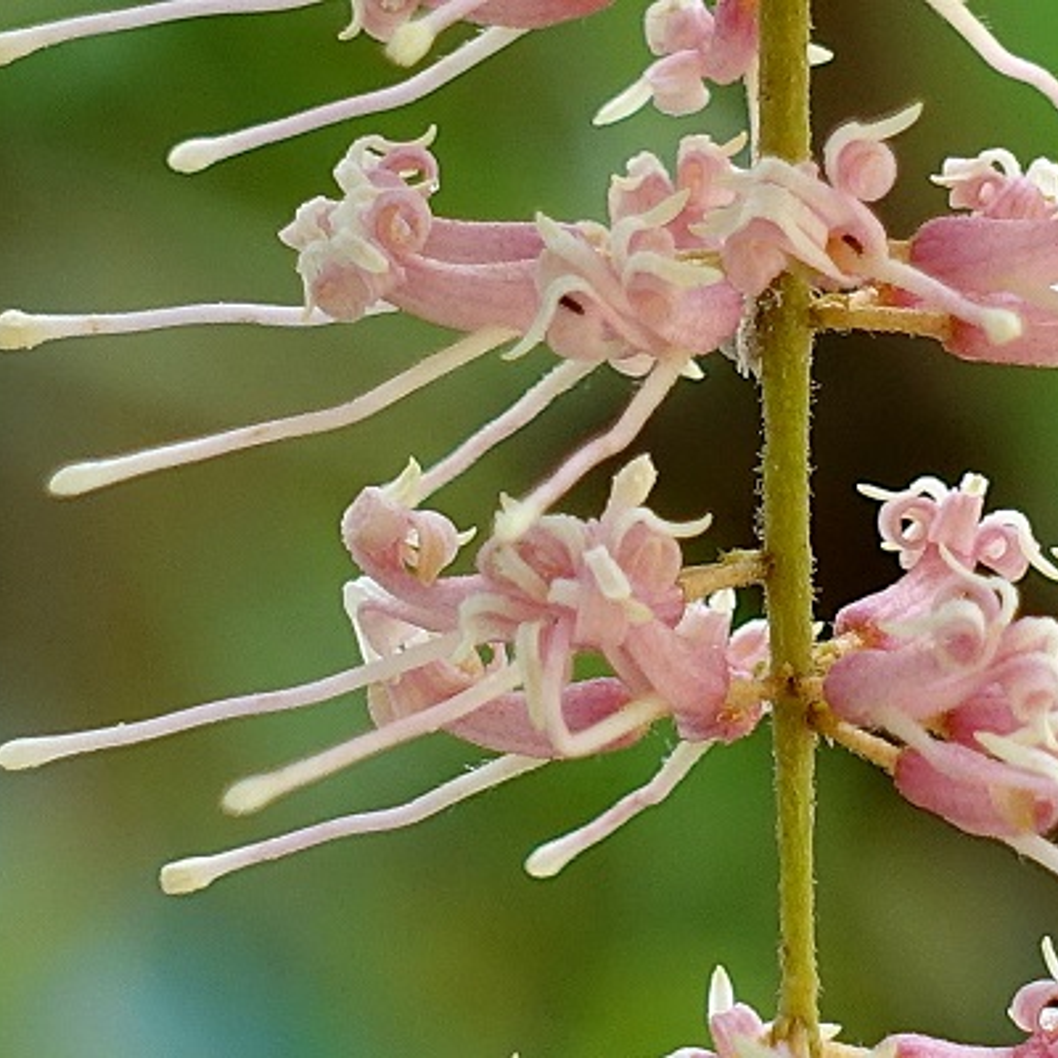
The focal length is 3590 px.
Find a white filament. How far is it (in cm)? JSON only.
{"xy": [281, 424], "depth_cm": 7.7}
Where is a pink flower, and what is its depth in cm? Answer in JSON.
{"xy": [493, 665], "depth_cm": 7.9}
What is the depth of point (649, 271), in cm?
7.4
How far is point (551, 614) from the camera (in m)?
0.076
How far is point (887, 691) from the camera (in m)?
0.078
